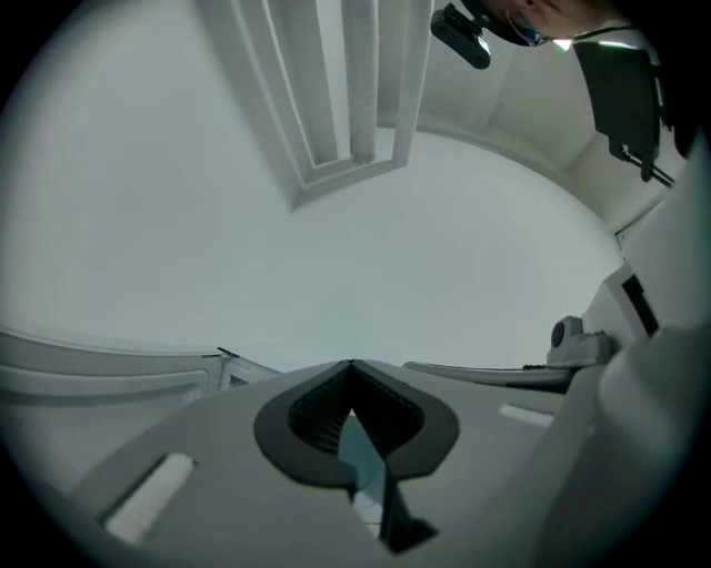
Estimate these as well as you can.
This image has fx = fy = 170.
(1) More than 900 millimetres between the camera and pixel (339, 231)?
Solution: No
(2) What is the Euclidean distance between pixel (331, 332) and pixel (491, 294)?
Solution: 622 millimetres
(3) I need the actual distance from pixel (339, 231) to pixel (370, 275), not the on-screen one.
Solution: 236 millimetres
